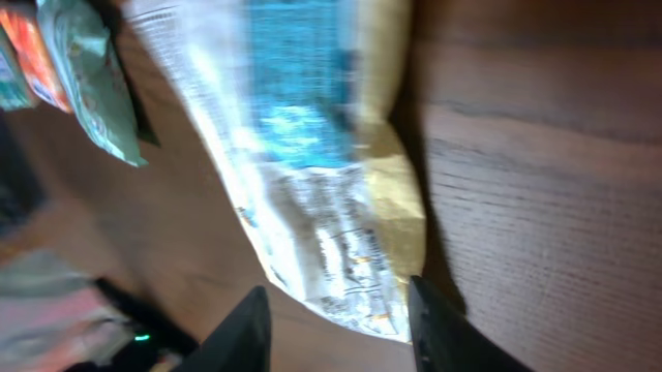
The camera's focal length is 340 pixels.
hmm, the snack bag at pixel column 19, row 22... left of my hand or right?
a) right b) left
b)
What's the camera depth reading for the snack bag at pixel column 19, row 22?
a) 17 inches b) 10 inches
b)
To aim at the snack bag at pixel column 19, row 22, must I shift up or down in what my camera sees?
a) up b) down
a)
